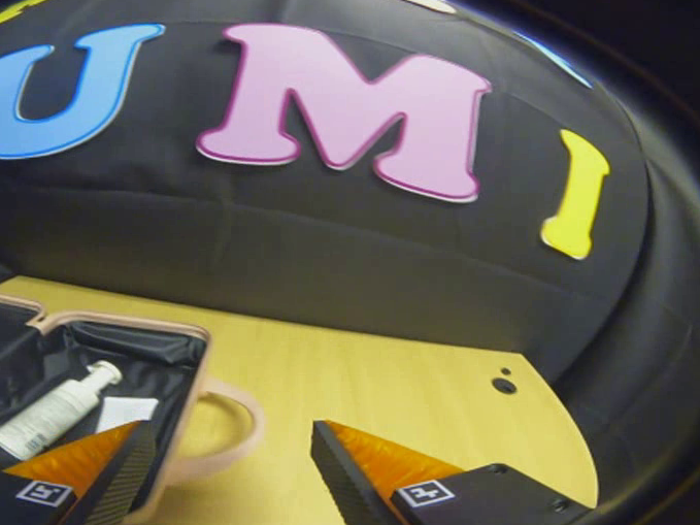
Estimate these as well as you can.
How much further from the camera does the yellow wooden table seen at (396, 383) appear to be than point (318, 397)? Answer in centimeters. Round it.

8

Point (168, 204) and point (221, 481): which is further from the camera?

point (168, 204)

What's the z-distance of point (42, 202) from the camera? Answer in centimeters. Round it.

31

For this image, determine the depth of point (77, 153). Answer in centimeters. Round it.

29

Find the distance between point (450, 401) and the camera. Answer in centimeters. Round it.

44

